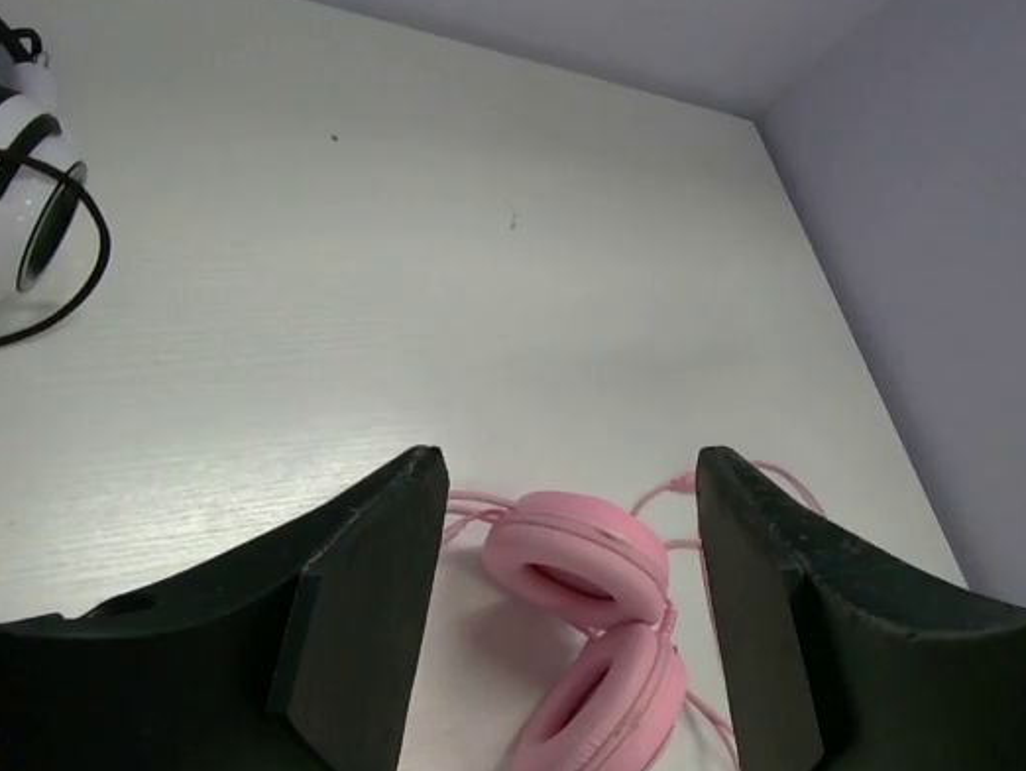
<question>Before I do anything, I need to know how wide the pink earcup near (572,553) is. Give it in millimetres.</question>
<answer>About 97 mm</answer>
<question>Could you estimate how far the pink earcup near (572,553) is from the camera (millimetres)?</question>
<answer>About 399 mm</answer>
